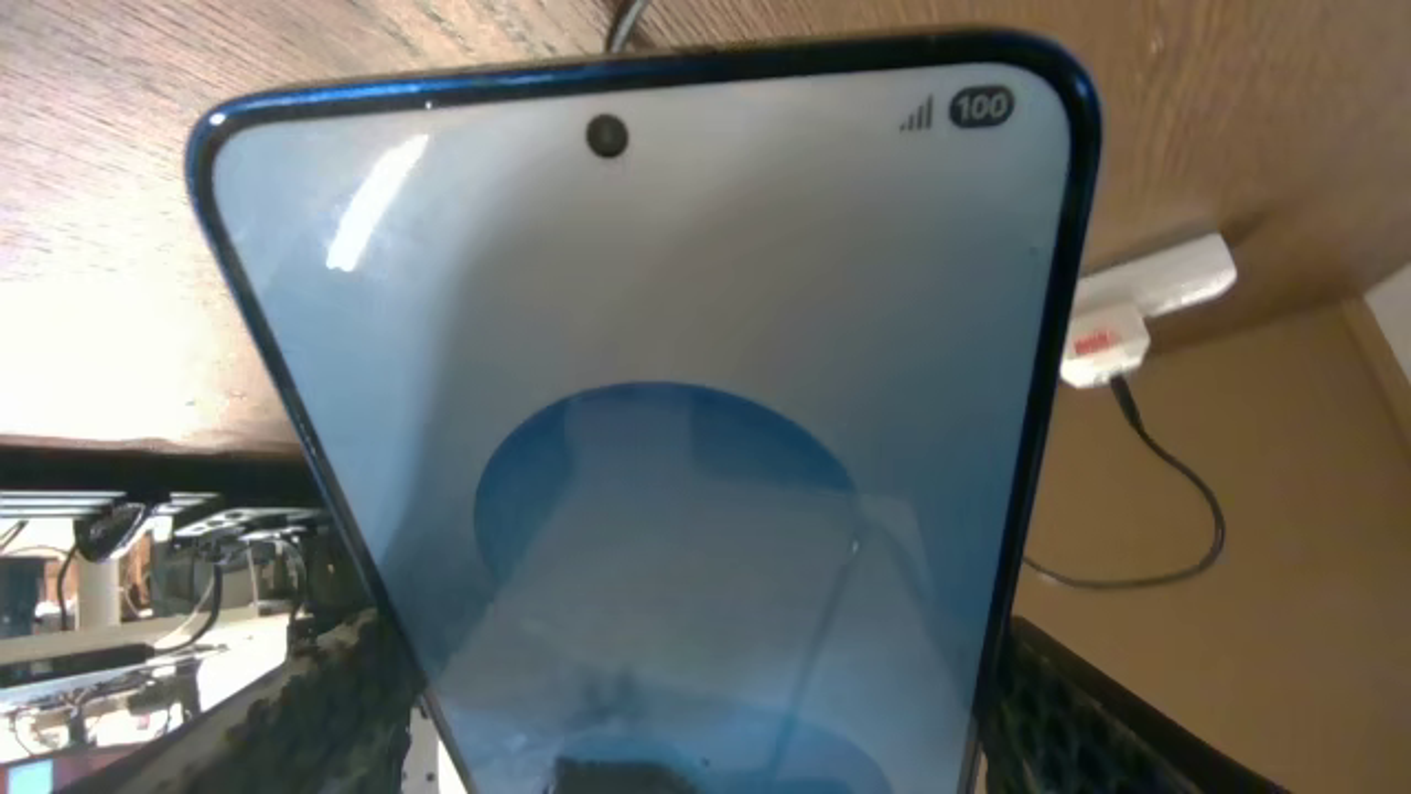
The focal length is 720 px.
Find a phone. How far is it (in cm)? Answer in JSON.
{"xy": [653, 294], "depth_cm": 6.8}
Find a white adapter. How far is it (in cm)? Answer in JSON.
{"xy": [1178, 276], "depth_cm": 41.4}
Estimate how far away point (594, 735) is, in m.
0.095
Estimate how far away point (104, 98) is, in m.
0.155
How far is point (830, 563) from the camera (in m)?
0.081
